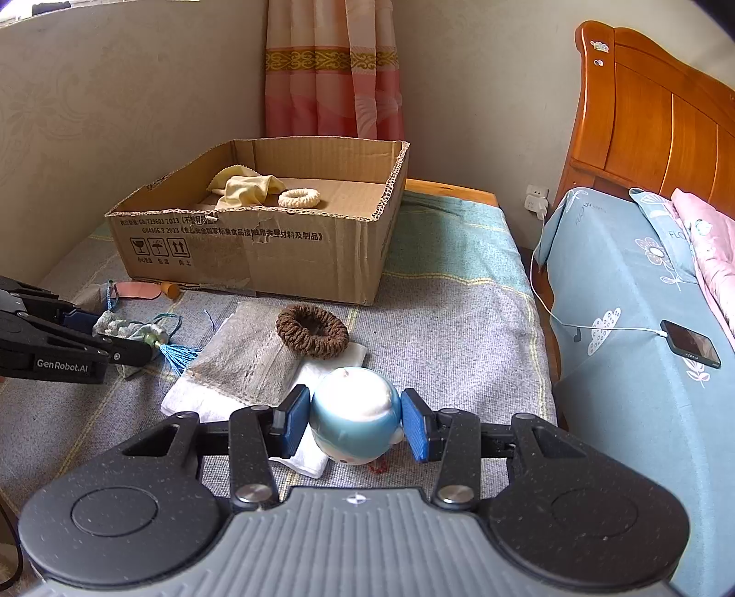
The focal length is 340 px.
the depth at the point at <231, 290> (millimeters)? 277
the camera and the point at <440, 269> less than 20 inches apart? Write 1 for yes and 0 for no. 1
